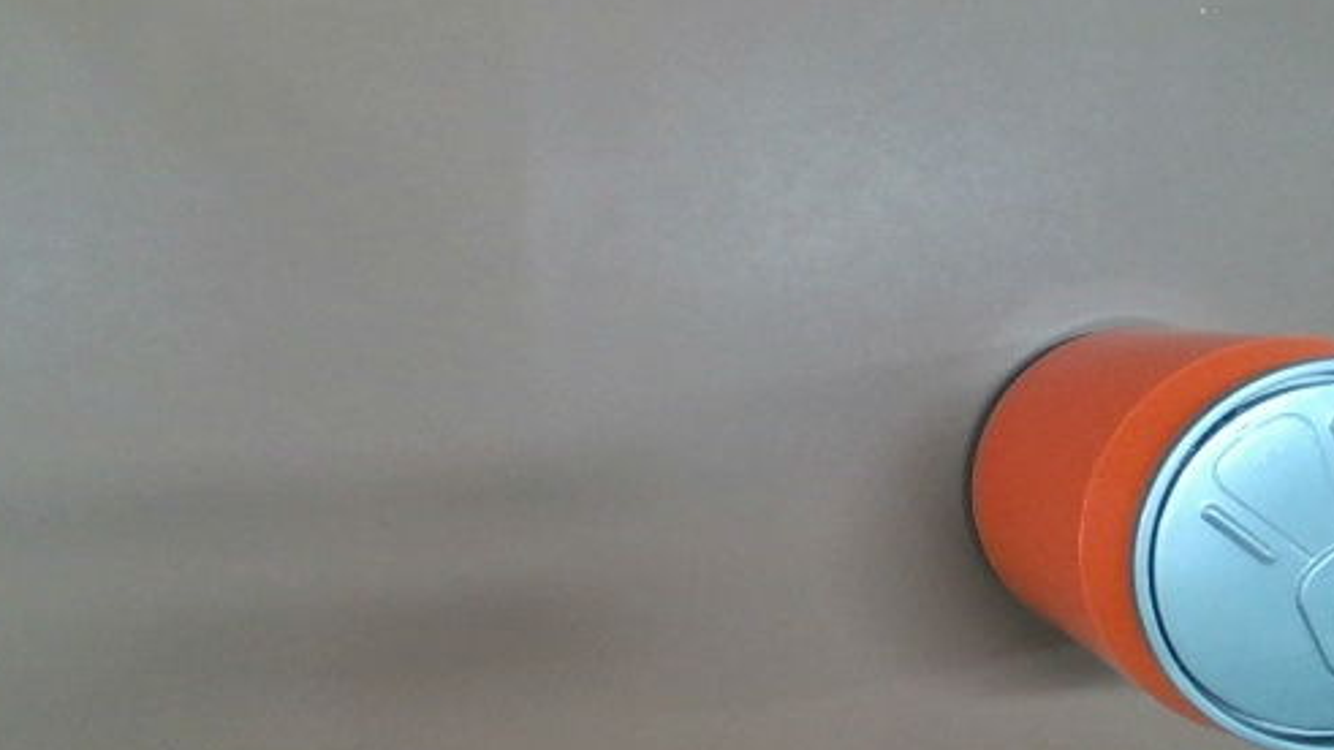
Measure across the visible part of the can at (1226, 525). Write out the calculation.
Actual span ≈ 16.5 cm
Edges: (1226, 335), (1226, 729)
Span in the image = 729 - 335 = 394 px
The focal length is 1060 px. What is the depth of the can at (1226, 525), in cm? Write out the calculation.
Depth = focal length · actual span / span in the image = 1060 · 16.5 / 394 = 44.4 cm
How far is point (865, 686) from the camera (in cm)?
64.3
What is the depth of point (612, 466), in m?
0.636
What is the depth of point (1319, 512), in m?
0.414
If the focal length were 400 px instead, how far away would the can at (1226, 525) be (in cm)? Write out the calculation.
Depth = focal length · actual span / span in the image = 400 · 16.5 / 394 = 16.8 cm
